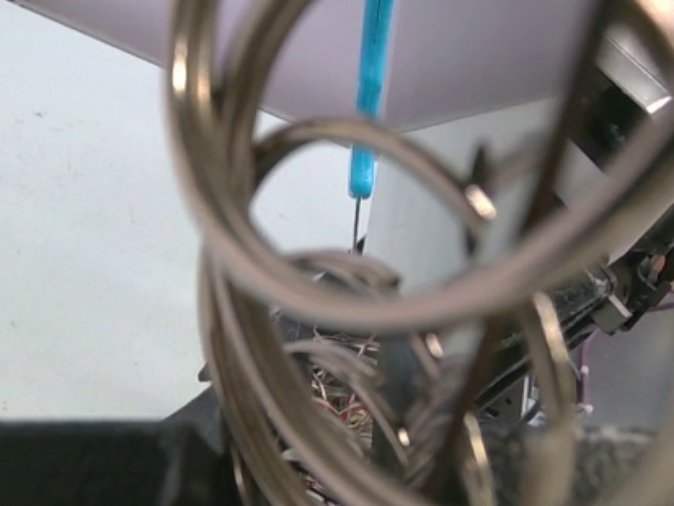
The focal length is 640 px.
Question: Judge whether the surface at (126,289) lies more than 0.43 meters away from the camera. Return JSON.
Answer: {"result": true}

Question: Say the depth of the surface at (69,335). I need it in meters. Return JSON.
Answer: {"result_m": 0.539}

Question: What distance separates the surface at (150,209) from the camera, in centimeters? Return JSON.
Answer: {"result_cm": 65.8}

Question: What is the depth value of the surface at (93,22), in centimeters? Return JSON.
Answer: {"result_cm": 88.8}

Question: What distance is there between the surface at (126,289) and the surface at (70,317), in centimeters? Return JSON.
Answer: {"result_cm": 5.5}

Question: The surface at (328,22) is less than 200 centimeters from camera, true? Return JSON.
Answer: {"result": true}

